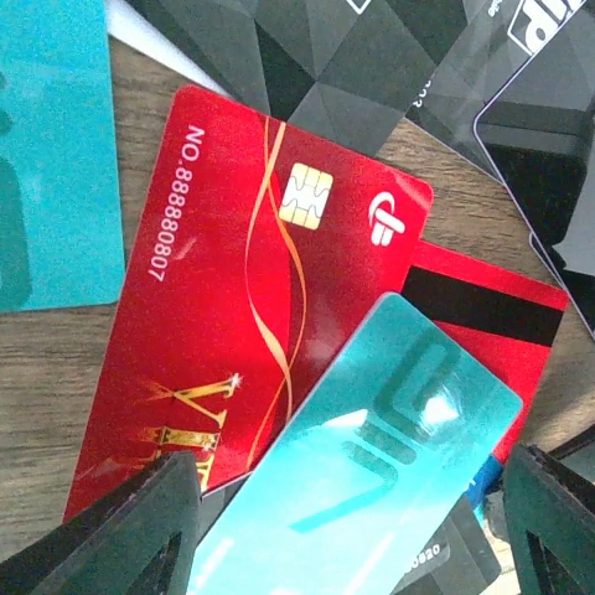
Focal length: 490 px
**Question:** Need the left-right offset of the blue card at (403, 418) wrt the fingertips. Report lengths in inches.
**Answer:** Right: 0.5 in.

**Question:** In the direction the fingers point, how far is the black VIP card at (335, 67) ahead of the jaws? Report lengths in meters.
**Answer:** 0.029 m.

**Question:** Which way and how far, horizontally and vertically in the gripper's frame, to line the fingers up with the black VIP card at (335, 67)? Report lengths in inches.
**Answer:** Left: 0.1 in; up: 2.9 in.

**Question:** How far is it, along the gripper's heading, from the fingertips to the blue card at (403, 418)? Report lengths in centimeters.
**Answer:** 2.2 cm.

